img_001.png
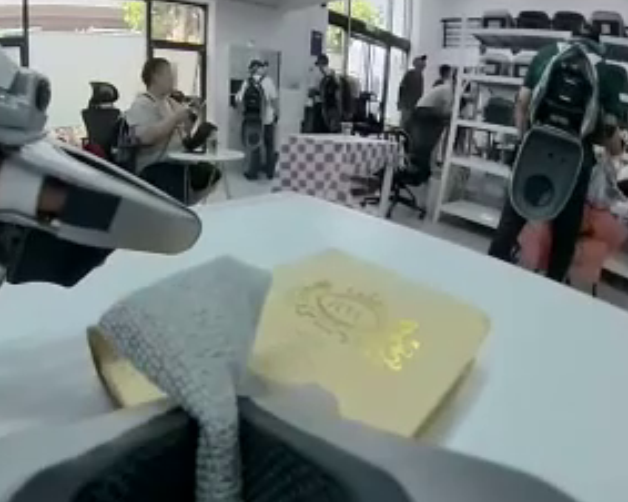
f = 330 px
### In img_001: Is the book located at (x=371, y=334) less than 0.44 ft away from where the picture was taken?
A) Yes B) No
B

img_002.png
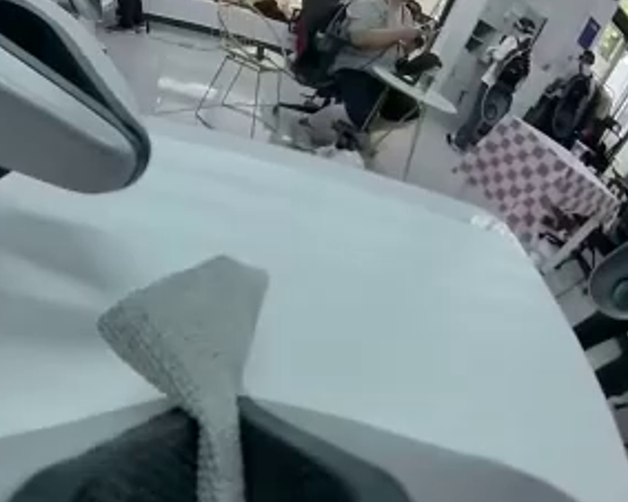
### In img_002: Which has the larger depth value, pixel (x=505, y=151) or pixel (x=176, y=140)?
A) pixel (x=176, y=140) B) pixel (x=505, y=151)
B

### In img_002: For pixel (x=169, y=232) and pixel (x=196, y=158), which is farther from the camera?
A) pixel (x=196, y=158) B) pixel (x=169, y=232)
A

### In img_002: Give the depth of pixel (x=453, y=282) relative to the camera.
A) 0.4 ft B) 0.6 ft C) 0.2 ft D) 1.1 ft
D

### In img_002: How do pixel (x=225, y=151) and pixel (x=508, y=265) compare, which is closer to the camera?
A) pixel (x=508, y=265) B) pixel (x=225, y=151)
B

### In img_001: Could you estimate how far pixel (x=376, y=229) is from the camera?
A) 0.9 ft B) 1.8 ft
B

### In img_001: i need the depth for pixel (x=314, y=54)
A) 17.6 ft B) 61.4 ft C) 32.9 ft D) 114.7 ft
A

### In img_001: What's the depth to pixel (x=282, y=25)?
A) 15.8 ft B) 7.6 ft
A

